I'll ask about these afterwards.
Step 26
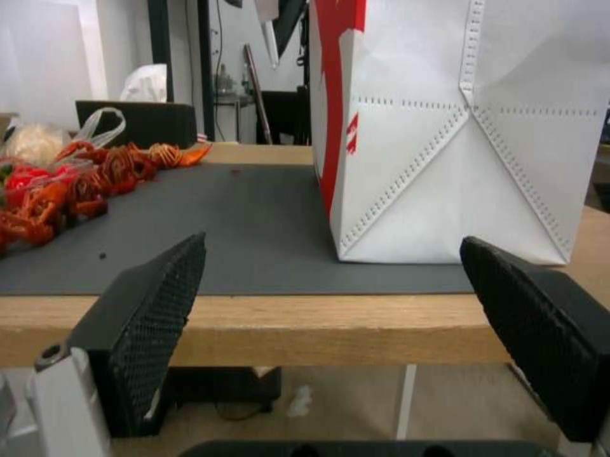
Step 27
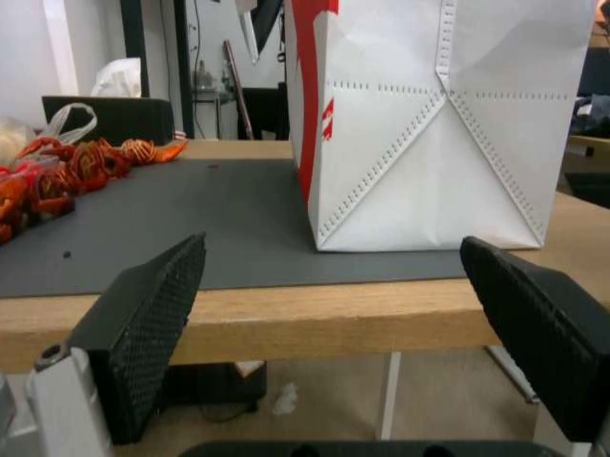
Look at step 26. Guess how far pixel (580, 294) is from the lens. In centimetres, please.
Approximately 8.2 centimeters

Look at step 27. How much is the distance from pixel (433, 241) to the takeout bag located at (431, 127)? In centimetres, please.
Approximately 6.8 centimeters

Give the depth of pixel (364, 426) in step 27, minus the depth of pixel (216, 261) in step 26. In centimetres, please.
88.5 centimeters

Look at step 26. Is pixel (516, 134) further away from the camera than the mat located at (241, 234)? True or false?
False

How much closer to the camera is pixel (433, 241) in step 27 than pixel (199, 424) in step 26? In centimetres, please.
84.3 centimeters

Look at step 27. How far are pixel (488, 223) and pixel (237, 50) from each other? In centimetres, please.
Approximately 282.2 centimeters

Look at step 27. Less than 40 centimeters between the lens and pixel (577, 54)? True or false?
True

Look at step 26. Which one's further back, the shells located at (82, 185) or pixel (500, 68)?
The shells located at (82, 185)

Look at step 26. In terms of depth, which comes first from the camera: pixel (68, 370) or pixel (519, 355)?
Pixel (68, 370)

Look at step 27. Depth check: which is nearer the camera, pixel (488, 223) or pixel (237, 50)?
Pixel (488, 223)

